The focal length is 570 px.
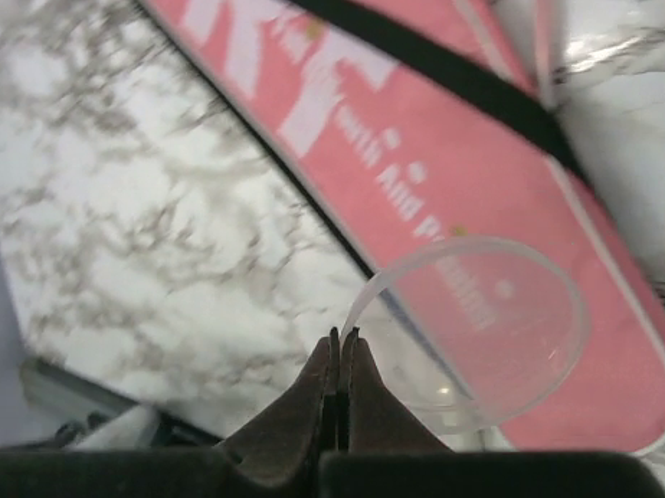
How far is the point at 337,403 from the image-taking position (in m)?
0.096

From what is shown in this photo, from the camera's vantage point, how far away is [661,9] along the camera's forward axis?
0.239 meters

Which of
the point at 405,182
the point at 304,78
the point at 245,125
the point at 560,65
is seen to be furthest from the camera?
the point at 245,125

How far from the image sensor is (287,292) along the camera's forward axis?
1.433 ft

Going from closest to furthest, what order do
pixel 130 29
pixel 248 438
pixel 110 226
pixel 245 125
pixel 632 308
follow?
pixel 248 438, pixel 632 308, pixel 245 125, pixel 130 29, pixel 110 226

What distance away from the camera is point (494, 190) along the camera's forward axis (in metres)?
0.274

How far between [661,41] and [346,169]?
177mm

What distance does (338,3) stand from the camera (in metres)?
0.315

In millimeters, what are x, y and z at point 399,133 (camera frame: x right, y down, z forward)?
(36, -62, 306)

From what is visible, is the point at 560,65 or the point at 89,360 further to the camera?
the point at 89,360

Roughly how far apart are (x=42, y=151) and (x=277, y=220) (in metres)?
0.341

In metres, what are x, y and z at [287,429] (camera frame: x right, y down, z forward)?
(-0.007, 0.027, 0.085)

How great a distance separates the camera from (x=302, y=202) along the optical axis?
402 millimetres

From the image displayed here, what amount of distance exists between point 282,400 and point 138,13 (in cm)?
44.6

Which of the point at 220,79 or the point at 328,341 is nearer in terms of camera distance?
the point at 328,341

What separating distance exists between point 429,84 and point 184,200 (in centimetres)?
27.0

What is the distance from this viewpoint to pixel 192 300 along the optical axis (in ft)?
1.698

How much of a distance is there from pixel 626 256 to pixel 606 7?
0.114m

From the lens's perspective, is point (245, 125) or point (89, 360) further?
point (89, 360)

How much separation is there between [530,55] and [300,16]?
14.0 centimetres

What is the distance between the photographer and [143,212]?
531mm

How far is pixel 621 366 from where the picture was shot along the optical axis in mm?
245

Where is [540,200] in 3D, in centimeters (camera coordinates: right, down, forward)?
(9.7, -2.2, 25.9)
